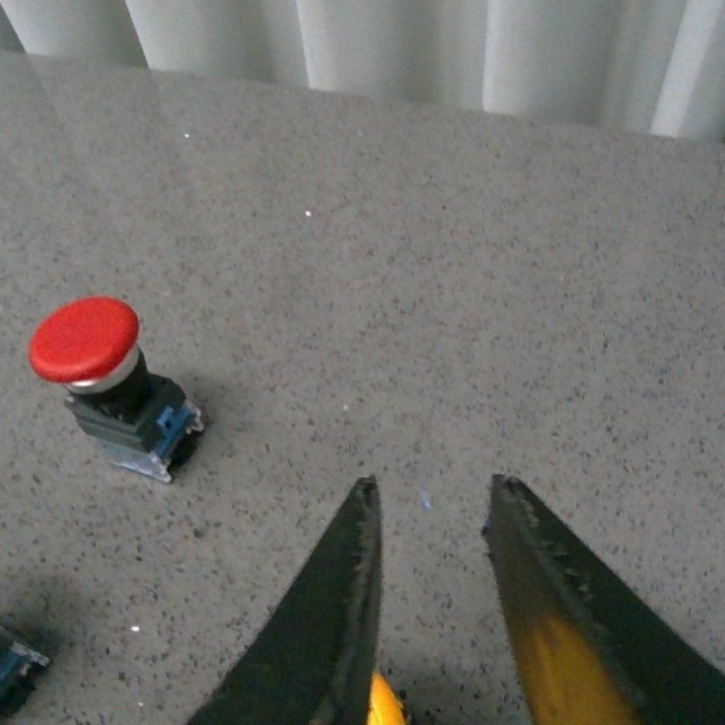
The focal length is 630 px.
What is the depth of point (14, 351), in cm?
32.6
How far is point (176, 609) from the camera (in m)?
0.229
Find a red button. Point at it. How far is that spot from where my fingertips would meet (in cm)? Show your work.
Where the fingertips would meet: at (412, 496), depth ≈ 10.0 cm
Red button: at (79, 345), depth ≈ 22.0 cm
Ahead = object depth - fingertip depth = 22.0 - 10.0 = 12.0 cm
Right of the fingertips ≈ -10.9 cm
Down from the fingertips ≈ -2.7 cm
Total distance = √(ahead² + right² + down²) = √(12.0² + (-10.9)² + (-2.7)²) = 16.4 cm
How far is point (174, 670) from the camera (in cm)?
21.5
